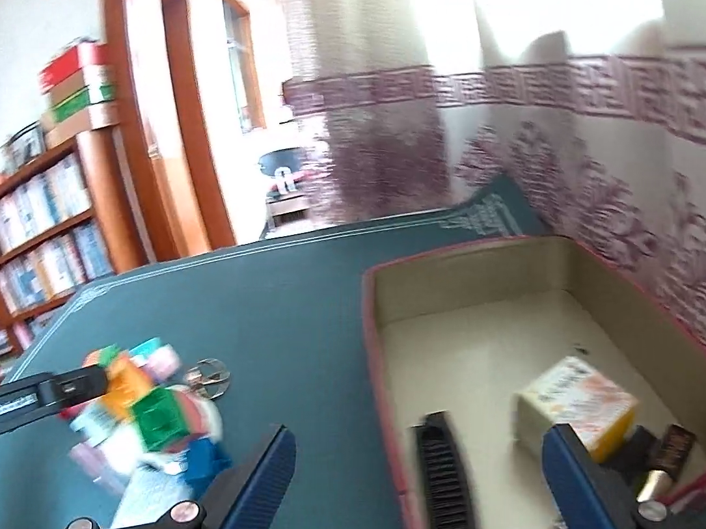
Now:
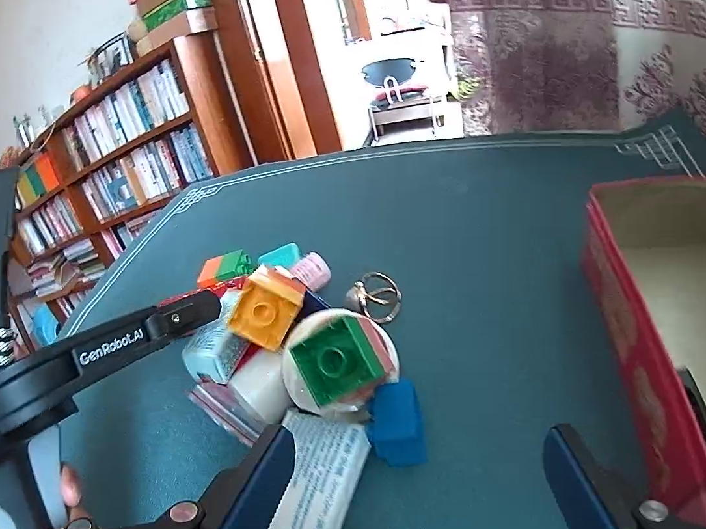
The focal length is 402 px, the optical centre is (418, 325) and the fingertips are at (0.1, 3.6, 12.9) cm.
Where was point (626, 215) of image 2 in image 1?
[404, 287]
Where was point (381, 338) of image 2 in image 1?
[198, 405]
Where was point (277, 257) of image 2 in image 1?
[142, 349]
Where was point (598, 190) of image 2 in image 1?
[377, 270]
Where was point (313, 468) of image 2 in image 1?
[149, 506]
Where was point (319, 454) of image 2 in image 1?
[155, 495]
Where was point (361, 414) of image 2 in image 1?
[183, 464]
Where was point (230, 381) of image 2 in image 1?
[101, 446]
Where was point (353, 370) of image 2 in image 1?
[167, 426]
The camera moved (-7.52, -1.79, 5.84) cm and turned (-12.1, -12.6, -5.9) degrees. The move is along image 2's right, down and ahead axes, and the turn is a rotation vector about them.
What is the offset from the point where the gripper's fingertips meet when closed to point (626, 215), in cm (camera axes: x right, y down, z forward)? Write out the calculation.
In image 1: (404, 287)
Lens distortion: too large to triangulate
Depth ≈ 25.1 cm
Right of the camera ≈ 14.9 cm
Down from the camera ≈ -7.8 cm
From the fingertips = (right, down, depth) − fingertips = (14.9, -7.8, 25.1) − (0.1, 3.6, 12.9) = (14.8, -11.4, 12.2) cm
Would closing now pinch that exact spot? no
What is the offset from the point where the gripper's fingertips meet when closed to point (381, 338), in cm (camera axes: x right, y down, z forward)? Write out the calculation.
In image 1: (198, 405)
Lens distortion: too large to triangulate
Depth ≈ 20.9 cm
Right of the camera = (x − centre x) × depth / focal length = (381 − 418) × 20.9 / 402 = -1.9 cm
Down from the camera = (y − centre y) × depth / focal length = (338 − 325) × 20.9 / 402 = 0.7 cm
From the fingertips = (right, down, depth) − fingertips = (-1.9, 0.7, 20.9) − (0.1, 3.6, 12.9) = (-2.0, -2.9, 8.0) cm
Would closing now pinch that exact spot? no
